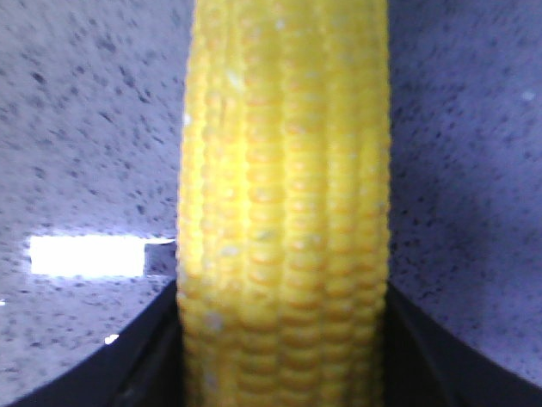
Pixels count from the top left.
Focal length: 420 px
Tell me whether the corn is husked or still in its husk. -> husked
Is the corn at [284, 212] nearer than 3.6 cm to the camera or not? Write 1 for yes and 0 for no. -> 0
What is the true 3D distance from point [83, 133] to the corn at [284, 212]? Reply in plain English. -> approx 10.0 cm
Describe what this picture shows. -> A yellow ear of corn is seen close up above a speckled grey surface with a bright white reflection on the left, and dark gripper parts are visible at the bottom.
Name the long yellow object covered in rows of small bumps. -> an ear of corn
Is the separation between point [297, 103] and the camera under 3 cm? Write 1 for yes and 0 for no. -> 0
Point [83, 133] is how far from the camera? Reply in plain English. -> It's roughly 14.8 cm from the lens.
